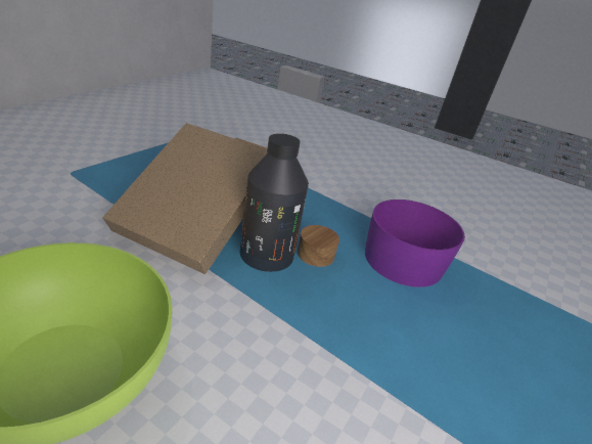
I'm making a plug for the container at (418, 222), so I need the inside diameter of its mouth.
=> 96 mm
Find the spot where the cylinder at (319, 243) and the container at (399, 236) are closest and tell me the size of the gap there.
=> 35 mm
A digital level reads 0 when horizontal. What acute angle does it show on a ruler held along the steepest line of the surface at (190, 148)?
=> 24°
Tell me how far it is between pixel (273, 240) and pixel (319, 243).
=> 59 mm
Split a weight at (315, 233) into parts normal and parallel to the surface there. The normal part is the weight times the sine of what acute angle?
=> 90°
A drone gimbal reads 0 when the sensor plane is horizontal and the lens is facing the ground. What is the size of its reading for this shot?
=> 57°
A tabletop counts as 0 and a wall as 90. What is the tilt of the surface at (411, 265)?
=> 85°
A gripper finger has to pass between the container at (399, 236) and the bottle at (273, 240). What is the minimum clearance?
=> 81 mm
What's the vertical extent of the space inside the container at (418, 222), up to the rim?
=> 51 mm
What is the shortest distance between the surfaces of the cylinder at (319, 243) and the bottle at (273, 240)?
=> 5 mm
